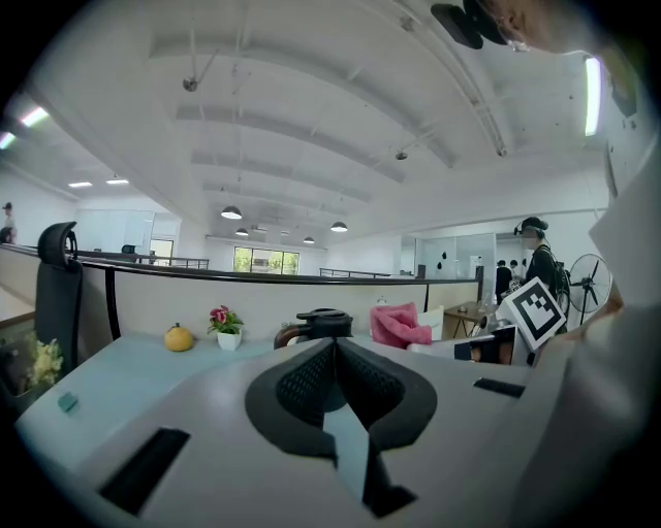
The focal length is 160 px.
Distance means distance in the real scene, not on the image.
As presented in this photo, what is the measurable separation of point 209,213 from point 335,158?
488.1 centimetres

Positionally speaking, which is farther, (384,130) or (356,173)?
(356,173)

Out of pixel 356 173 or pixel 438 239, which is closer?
pixel 356 173

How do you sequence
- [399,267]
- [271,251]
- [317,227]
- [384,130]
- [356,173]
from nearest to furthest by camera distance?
[384,130], [356,173], [399,267], [271,251], [317,227]

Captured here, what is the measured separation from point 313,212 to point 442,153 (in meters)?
4.562

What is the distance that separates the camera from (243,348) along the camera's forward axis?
0.471 meters

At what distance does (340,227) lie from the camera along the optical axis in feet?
14.719

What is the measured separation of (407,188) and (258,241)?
215.20 inches

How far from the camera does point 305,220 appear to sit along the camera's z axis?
5.944m

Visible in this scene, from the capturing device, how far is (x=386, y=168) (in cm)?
349.0

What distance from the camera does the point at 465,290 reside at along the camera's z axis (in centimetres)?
152.8

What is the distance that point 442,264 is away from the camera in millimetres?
4407

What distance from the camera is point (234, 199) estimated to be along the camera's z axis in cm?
464.5

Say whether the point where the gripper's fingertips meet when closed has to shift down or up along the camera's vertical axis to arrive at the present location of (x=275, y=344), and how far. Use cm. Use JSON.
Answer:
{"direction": "down", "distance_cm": 9.8}

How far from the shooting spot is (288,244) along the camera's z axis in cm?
597.1

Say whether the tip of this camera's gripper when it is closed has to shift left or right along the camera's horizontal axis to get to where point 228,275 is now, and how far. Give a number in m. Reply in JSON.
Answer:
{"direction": "left", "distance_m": 0.386}

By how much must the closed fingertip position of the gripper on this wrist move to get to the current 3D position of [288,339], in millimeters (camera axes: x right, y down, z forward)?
(-84, 88, 150)

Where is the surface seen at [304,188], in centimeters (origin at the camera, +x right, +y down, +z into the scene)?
(-80.5, -224.8, 443.4)

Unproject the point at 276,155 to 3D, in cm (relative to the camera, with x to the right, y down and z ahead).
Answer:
(-131.0, -258.2, 321.4)

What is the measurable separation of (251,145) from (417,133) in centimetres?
341.5

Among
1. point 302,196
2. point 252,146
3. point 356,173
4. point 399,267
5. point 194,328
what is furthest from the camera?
point 302,196

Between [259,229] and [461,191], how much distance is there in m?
6.346

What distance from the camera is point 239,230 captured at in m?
5.362

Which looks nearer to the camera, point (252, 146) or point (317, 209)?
point (252, 146)

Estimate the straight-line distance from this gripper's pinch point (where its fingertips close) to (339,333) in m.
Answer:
0.198

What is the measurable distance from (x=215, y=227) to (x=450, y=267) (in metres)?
8.323

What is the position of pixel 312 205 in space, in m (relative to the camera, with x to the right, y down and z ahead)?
(-0.650, -2.008, 5.333)
